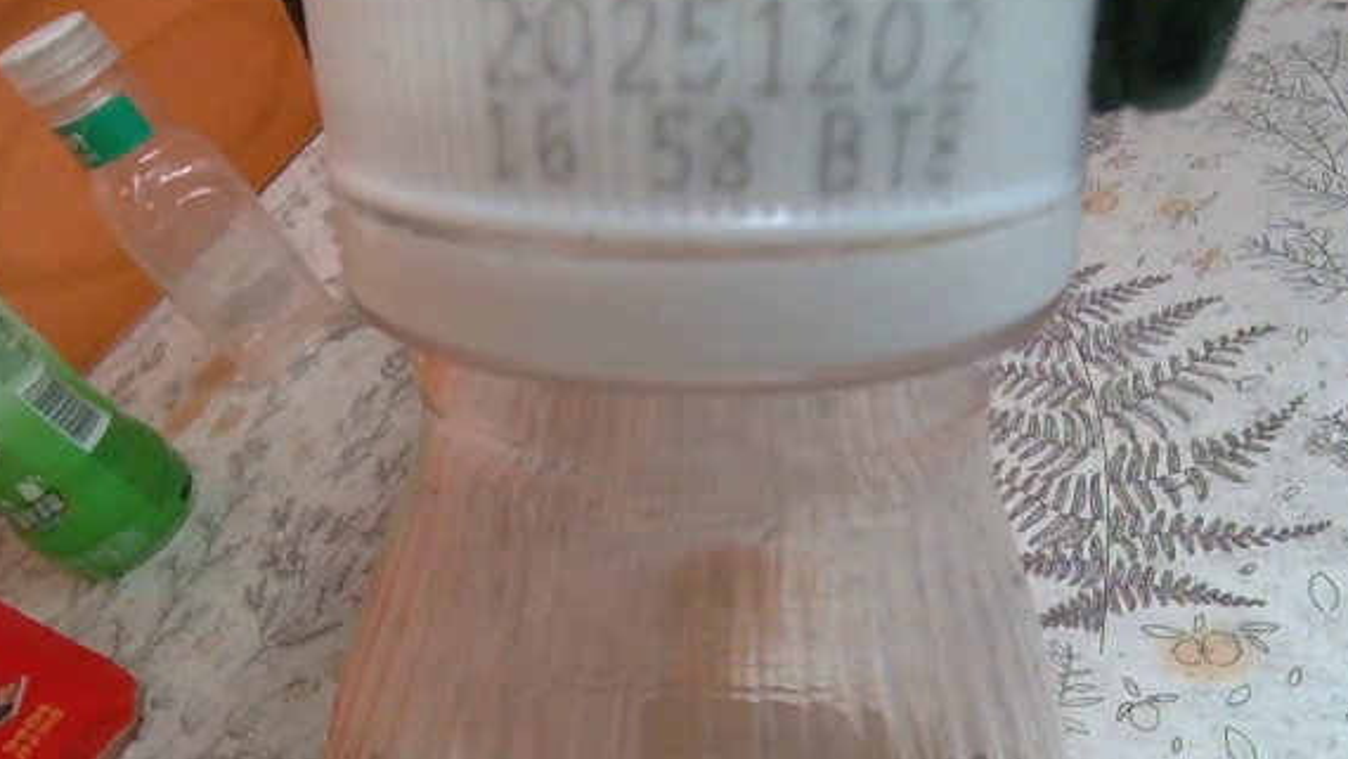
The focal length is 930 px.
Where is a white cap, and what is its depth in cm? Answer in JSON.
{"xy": [67, 50], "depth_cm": 35.4}
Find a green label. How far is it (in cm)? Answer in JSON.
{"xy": [109, 128], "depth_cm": 37.1}
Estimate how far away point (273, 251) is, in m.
0.426
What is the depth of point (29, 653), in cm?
28.3
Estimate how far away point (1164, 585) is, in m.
0.220
